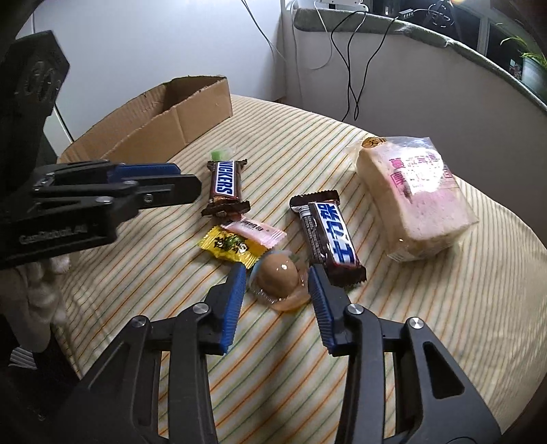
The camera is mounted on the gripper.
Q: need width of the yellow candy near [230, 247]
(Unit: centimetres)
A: 2.2 centimetres, roughly.
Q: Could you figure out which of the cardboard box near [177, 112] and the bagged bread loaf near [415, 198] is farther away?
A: The cardboard box, it's more distant.
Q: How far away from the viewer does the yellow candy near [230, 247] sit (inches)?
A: 5.8 inches.
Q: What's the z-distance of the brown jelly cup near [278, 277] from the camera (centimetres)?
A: The brown jelly cup near [278, 277] sits about 12.9 centimetres away.
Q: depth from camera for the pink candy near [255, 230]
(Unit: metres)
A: Maybe 0.153 metres.
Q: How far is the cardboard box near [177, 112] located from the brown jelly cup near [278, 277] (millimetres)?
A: Around 210 millimetres.
